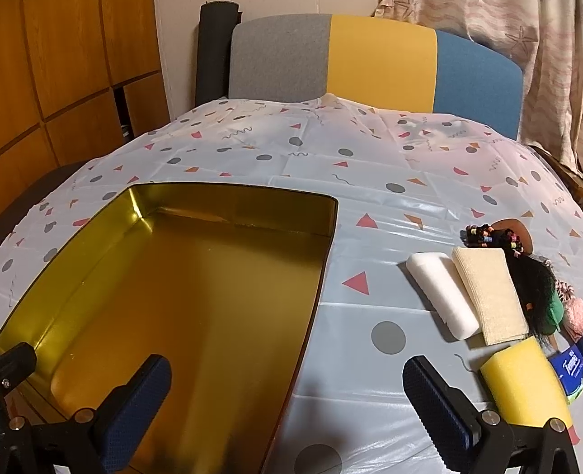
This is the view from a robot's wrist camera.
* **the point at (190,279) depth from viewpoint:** 10.1 in
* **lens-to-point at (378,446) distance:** 5.5 in
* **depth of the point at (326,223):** 11.4 in
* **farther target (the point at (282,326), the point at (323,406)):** The point at (282,326)
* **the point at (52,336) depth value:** 7.7 in
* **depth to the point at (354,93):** 34.0 in
